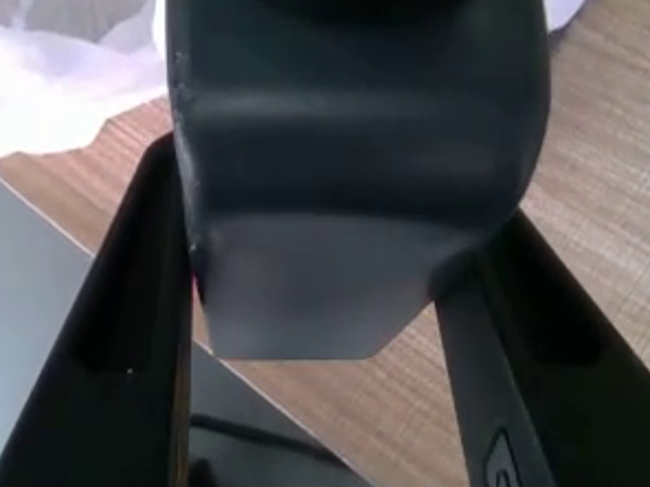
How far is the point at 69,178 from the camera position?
360mm

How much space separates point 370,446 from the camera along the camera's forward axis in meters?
0.294

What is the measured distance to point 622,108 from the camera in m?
0.287

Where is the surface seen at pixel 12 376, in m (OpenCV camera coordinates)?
(-0.490, 0.209, 1.085)

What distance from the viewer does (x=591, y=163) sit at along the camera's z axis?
289 mm

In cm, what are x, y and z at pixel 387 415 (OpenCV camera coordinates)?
(2.4, 6.8, 29.4)

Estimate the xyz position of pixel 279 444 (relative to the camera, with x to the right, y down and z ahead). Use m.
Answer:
(-0.064, 0.271, 0.989)

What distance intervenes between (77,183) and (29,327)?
0.813 metres

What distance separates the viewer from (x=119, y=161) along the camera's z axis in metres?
0.354

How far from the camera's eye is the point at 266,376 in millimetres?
308

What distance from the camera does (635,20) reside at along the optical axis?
0.946 feet

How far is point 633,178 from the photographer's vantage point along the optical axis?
28.5 centimetres

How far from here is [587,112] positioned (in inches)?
11.46
